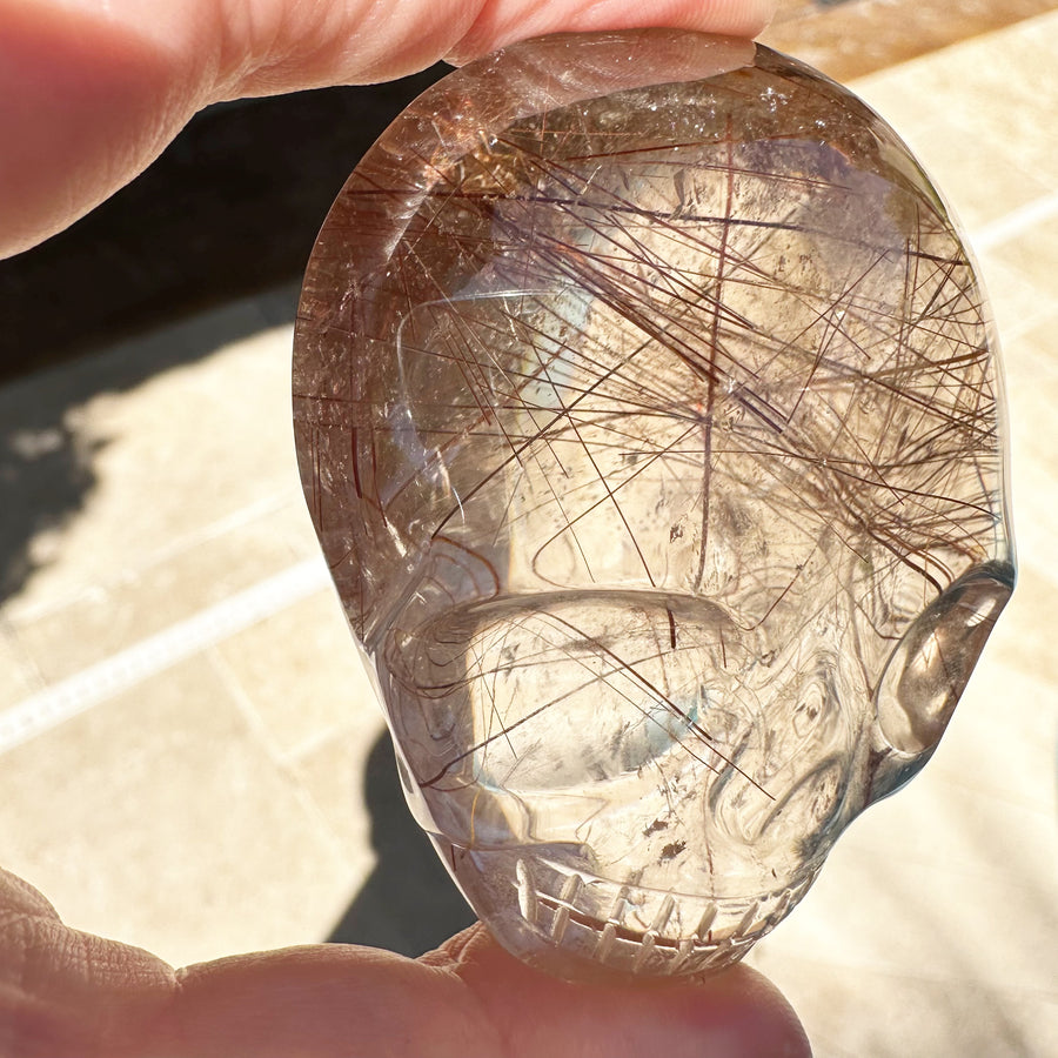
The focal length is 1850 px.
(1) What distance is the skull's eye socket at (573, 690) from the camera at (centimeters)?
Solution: 11.7 cm
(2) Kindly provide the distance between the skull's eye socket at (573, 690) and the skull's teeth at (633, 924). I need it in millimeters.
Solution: 17 mm
